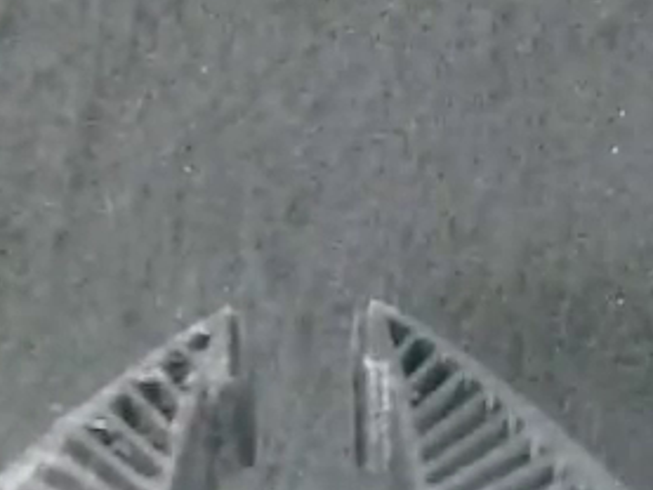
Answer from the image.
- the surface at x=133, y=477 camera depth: 0.101 meters
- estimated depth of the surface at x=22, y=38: 0.174 meters
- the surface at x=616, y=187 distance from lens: 0.166 meters
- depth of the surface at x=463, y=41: 0.172 meters
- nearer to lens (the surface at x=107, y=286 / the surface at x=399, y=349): The surface at x=399, y=349
